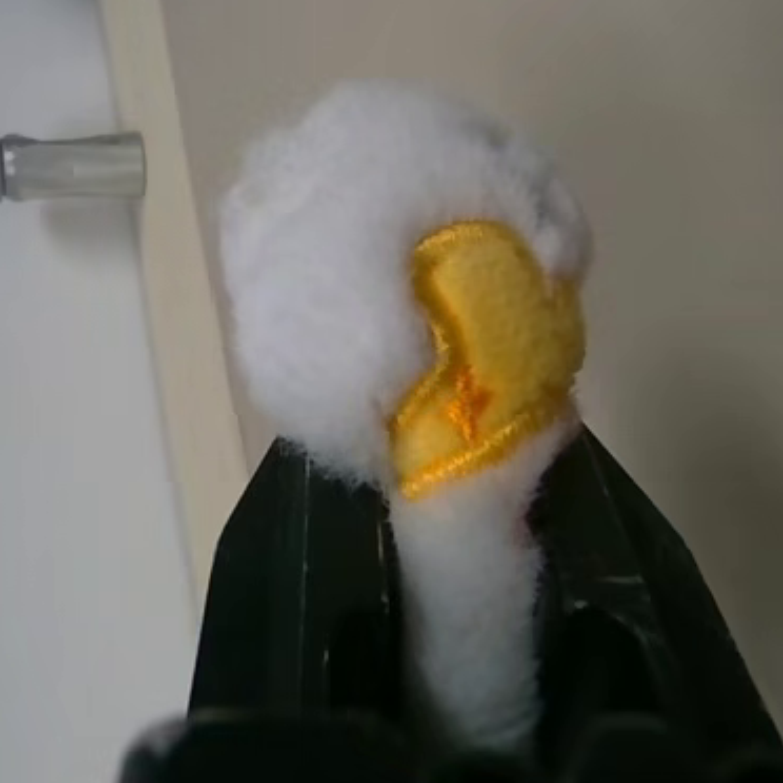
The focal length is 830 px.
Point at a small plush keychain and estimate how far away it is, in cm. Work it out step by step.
Pixel: (405, 249)
Edges: (263, 408), (578, 424)
Apparent size = √((578 − 263)² + (424 − 408)²) = 315 px
Actual size ≈ 2.6 cm
Distance from the camera = focal length × actual size ÷ apparent size = 830 × 2.6 ÷ 315 = 6.9 cm
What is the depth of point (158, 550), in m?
0.632
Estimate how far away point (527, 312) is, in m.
0.066
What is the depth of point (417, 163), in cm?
6.9
